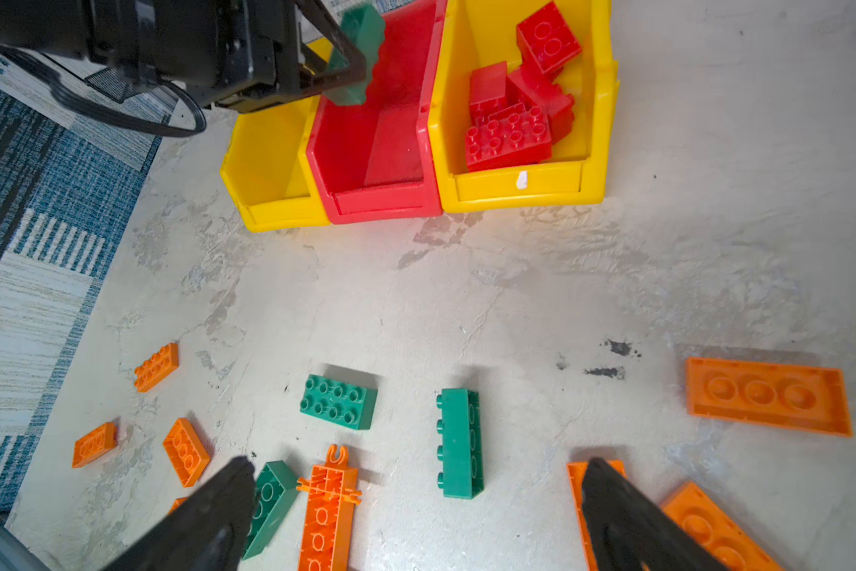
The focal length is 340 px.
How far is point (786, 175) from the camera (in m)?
0.22
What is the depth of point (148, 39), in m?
0.16
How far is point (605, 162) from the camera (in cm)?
22.0
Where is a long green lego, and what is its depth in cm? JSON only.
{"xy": [458, 402], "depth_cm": 23.0}
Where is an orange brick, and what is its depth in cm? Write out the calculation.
Pixel: (795, 398)
Edge pixels: (767, 424), (772, 364)
Size in pixels = √((772 − 767)² + (424 − 364)²) = 60 px
Actual size ≈ 3.1 cm
Distance from the camera = focal length × actual size ÷ size in pixels = 340 × 3.1 ÷ 60 = 17.6 cm
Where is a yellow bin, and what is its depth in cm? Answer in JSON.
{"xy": [564, 180], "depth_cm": 23.7}
